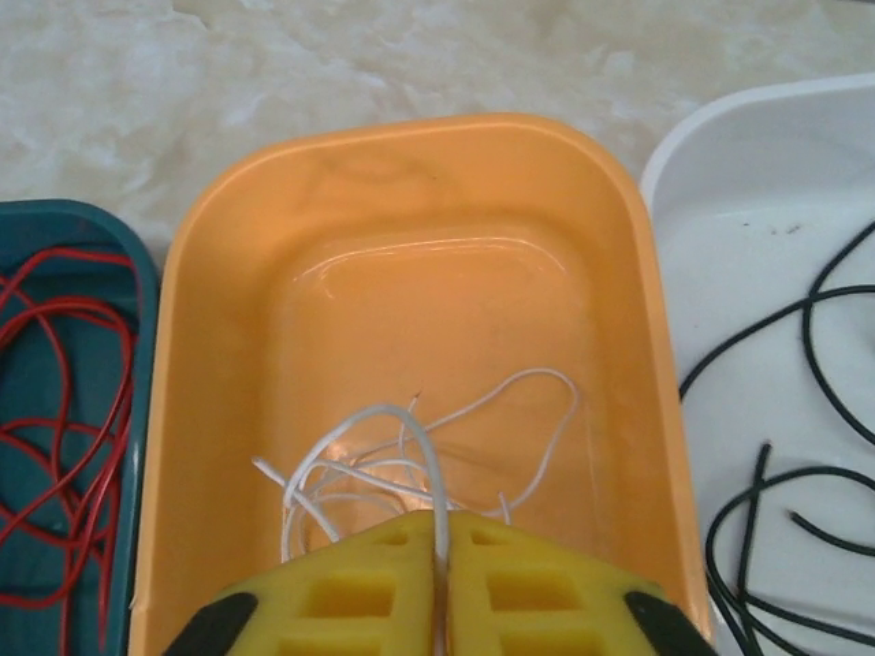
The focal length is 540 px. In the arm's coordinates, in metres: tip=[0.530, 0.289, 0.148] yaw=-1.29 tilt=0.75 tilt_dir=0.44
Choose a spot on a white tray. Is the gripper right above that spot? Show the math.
White tray: pixel (758, 187)
Where the gripper would land: (482, 512)
Gap right in the picture ≈ 0.115 m
Gap up in the picture ≈ 0.126 m
Picture right, in the arm's axes = (cos(yaw), sin(yaw)) = (cos(-1.29), sin(-1.29)) = (0.277, -0.961)
Picture up, in the arm's axes = (-sin(yaw), cos(yaw)) = (0.961, 0.277)
Move = gap right × picture right + gap up × picture up = 0.115 × (0.277, -0.961) + 0.126 × (0.961, 0.277) = (0.153, -0.076) m
Goal = tip + move = (0.530, 0.289) + (0.153, -0.076) = (0.683, 0.213) m
Length of the move = √(0.153² + (-0.076)²) = 0.171 m
Lined up (within 0.02 m)? 0.171 ≥ 0.02, so no
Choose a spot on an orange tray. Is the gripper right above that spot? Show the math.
Orange tray: pixel (357, 269)
Where the gripper would land: (482, 512)
Gap right in the picture ≈ -0.054 m
Gap up in the picture ≈ 0.103 m
Picture right, in the arm's axes = (cos(yaw), sin(yaw)) = (cos(-1.29), sin(-1.29)) = (0.277, -0.961)
Picture up, in the arm's axes = (-sin(yaw), cos(yaw)) = (0.961, 0.277)
Move = gap right × picture right + gap up × picture up = -0.054 × (0.277, -0.961) + 0.103 × (0.961, 0.277) = (0.084, 0.080) m
Goal = tip + move = (0.530, 0.289) + (0.084, 0.080) = (0.614, 0.369) m
Length of the move = √(0.084² + 0.080²) = 0.116 m
Lined up (within 0.02 m)? 0.116 ≥ 0.02, so no
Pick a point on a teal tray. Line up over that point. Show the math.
Teal tray: pixel (32, 224)
Where the gripper would land: (482, 512)
Gap right in the picture ≈ -0.167 m
Gap up in the picture ≈ 0.105 m
Picture right, in the arm's axes = (cos(yaw), sin(yaw)) = (cos(-1.29), sin(-1.29)) = (0.277, -0.961)
Picture up, in the arm's axes = (-sin(yaw), cos(yaw)) = (0.961, 0.277)
Move = gap right × picture right + gap up × picture up = -0.167 × (0.277, -0.961) + 0.105 × (0.961, 0.277) = (0.055, 0.190) m
Goal = tip + move = (0.530, 0.289) + (0.055, 0.190) = (0.585, 0.479) m
Length of the move = √(0.055² + 0.190²) = 0.198 m
Lined up before moving (within 0.02 m)? 0.198 ≥ 0.02, so no
